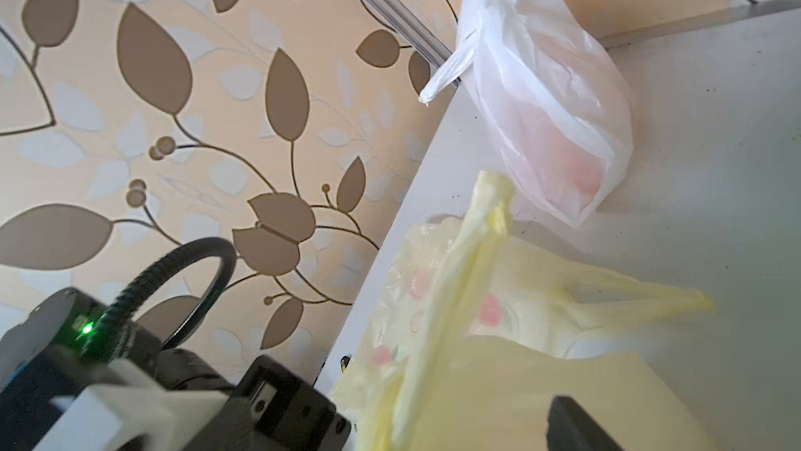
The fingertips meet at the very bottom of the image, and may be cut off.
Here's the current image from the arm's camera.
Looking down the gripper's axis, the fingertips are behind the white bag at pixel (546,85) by 31.7cm.
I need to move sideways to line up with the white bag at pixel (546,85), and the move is 14.4cm right.
